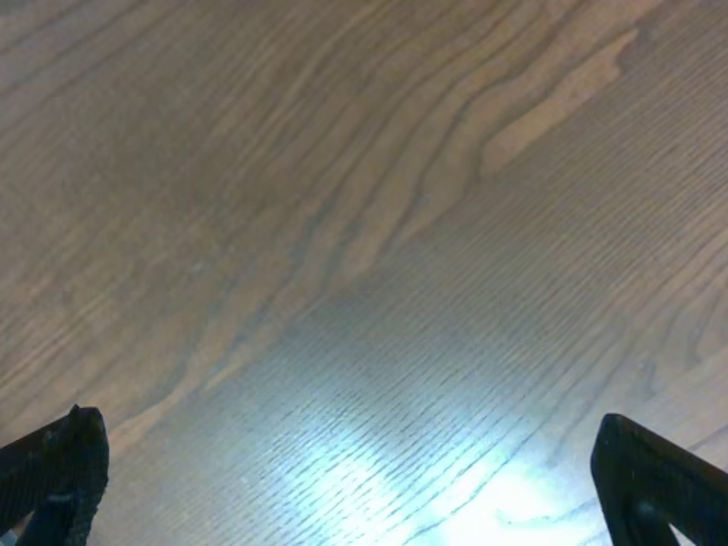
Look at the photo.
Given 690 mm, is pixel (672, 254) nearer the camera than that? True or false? true
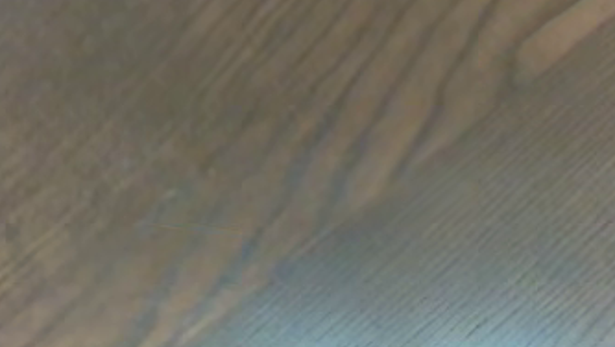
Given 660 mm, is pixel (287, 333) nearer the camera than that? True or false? true
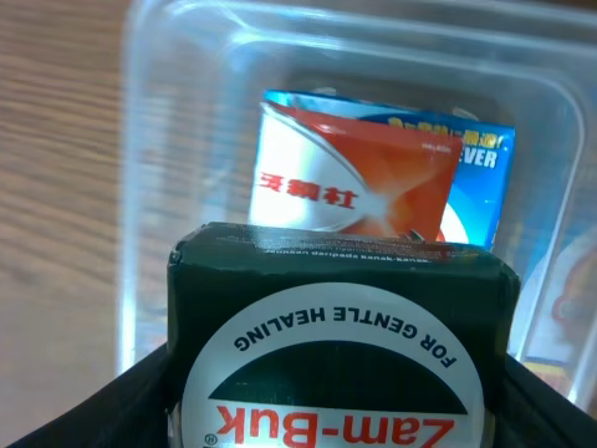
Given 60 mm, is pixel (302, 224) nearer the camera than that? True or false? false
